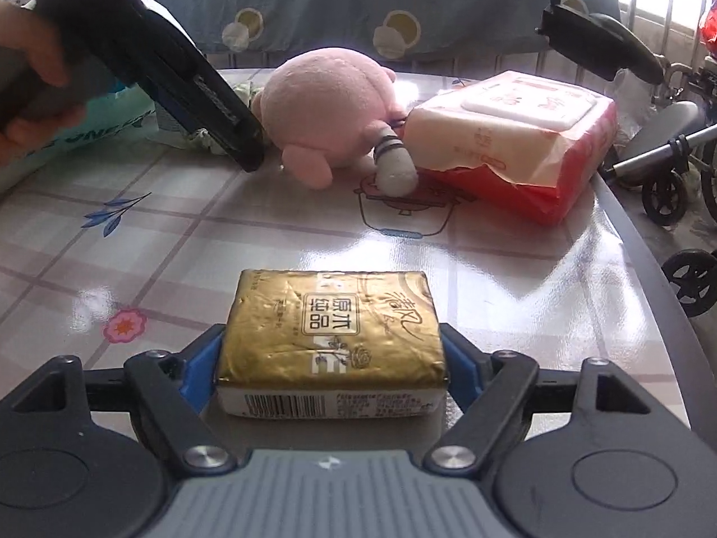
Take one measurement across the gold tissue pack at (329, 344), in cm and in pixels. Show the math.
True size ~ 6.5 cm
Edges: (223, 343), (441, 346)
Size in pixels = sqrt((441 - 223)**2 + (346 - 343)**2) = 218 px
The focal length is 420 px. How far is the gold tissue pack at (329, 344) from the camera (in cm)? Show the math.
Distance = focal length * true size / size in pixels = 420 * 6.5 / 218 = 12.5 cm
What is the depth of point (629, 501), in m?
0.039
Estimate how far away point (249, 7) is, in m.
1.379
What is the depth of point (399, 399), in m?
0.112
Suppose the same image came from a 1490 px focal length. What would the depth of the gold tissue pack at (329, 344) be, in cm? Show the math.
Distance = focal length * true size / size in pixels = 1490 * 6.5 / 218 = 44.4 cm
